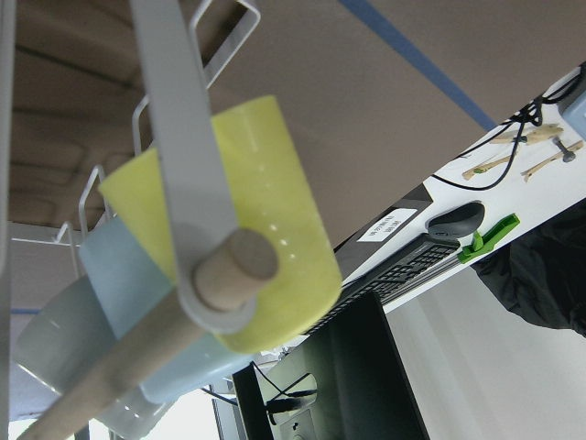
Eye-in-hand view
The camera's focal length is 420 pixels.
**Question:** What distance separates pixel 201,381 from the camera?
A) 19 centimeters B) 33 centimeters C) 57 centimeters
**Answer:** A)

**Question:** pixel 288,16 further from lens than pixel 239,115
A) Yes B) No
**Answer:** A)

**Question:** between pixel 458,258 and pixel 139,43 which is further from camera
A) pixel 139,43 B) pixel 458,258
**Answer:** B)

**Question:** What depth does the camera see pixel 92,103 at?
A) 14 centimeters B) 24 centimeters
**Answer:** B)

**Question:** What depth would a depth sensor at the camera report for pixel 229,114?
A) 22 centimeters B) 9 centimeters C) 34 centimeters D) 14 centimeters
**Answer:** D)

**Question:** Tell me the distance between pixel 139,43 and pixel 201,381.
A) 6 centimeters B) 14 centimeters C) 22 centimeters D) 9 centimeters
**Answer:** B)

